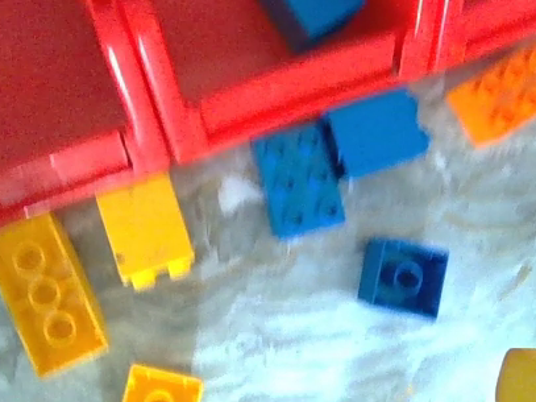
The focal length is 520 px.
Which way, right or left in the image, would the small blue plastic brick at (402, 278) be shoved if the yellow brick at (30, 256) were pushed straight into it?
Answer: right
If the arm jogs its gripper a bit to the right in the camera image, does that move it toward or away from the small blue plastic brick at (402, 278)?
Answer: toward
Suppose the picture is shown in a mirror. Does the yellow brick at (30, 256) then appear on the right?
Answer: yes
